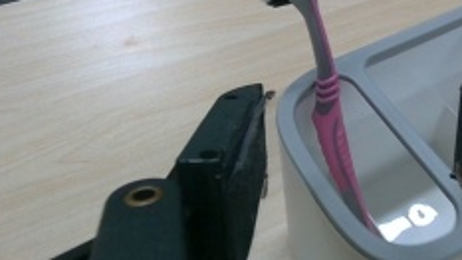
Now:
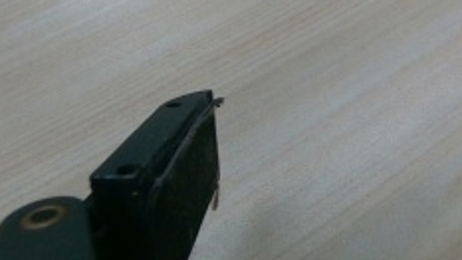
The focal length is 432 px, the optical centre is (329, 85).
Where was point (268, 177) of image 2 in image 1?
out of view
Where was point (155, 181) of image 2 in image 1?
on the gripper
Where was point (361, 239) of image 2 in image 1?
out of view
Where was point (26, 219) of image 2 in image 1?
on the gripper
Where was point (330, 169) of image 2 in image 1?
out of view
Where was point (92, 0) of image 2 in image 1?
out of view
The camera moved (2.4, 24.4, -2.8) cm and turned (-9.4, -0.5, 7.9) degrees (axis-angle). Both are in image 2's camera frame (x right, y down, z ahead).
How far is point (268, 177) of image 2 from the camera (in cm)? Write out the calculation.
In image 1: out of view, so can't triangulate
Depth ~ 13.0 cm
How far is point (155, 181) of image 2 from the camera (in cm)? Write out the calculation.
In image 1: it moves with the camera, so can't triangulate
Depth ~ 7.0 cm
